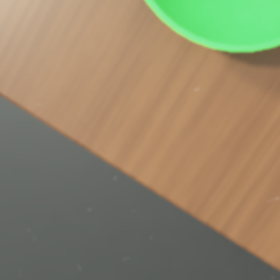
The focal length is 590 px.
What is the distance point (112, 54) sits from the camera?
0.367 metres

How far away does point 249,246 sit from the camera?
37.7 cm

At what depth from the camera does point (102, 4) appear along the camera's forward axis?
36.2 centimetres

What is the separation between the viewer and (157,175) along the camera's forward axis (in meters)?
0.376

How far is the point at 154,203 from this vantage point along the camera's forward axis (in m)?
1.050

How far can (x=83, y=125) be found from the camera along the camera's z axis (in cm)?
37.6
